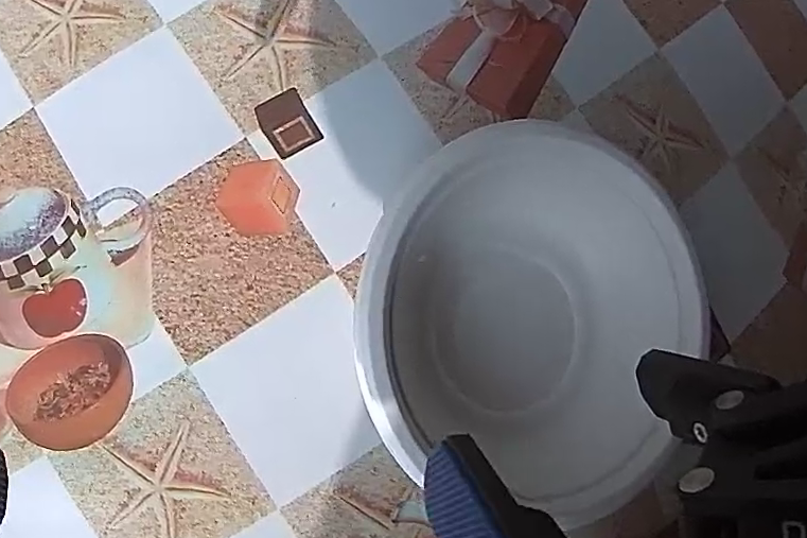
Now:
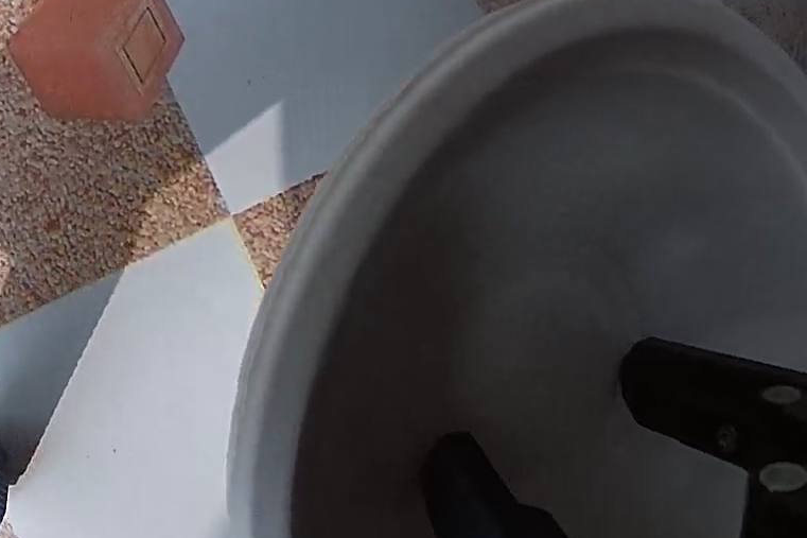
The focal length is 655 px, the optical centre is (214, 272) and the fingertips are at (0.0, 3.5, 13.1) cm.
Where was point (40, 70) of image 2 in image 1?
[233, 213]
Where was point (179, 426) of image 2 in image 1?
[323, 380]
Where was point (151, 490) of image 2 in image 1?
[312, 418]
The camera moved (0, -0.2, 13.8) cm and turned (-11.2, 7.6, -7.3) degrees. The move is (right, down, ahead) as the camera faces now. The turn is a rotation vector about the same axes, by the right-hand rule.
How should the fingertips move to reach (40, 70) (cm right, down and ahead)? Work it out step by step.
In image 1: (233, 213)
Lens distortion: too large to triangulate
Depth by eye ≈ 12.6 cm
Right of the camera ≈ -3.5 cm
Down from the camera ≈ -4.1 cm
From the fingertips = (right, down, depth) - fingertips = (-3.5, -4.1, 12.6) - (0.0, 3.5, 13.1) = (-3.5, -7.6, -0.5) cm
Between the fingers? no
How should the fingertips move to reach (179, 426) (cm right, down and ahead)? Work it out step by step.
In image 1: (323, 380)
Lens distortion: too large to triangulate
Depth by eye ≈ 13.2 cm
Right of the camera = (x - centre x) * depth / focal length = (179 - 214) * 13.2 / 655 = -0.7 cm
Down from the camera = (y - centre y) * depth / focal length = (426 - 272) * 13.2 / 655 = 3.1 cm
From the fingertips = (right, down, depth) - fingertips = (-0.7, 3.1, 13.2) - (0.0, 3.5, 13.1) = (-0.7, -0.4, 0.1) cm
Between the fingers? yes
